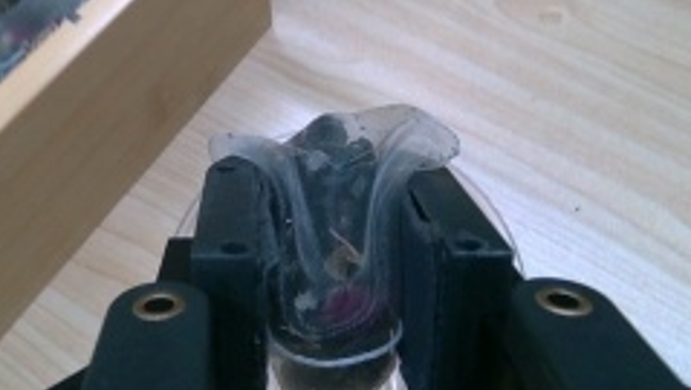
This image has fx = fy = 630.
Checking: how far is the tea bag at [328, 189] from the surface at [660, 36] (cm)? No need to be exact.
Approximately 23 cm.
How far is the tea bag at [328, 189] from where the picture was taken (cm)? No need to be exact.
Looks like 10 cm.
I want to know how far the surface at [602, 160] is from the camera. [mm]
Looks like 245 mm.
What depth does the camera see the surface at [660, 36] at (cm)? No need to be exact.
About 27 cm from the camera.
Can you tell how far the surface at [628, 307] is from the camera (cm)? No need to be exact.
I'd estimate 22 cm.
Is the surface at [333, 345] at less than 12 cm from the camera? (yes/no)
Yes.
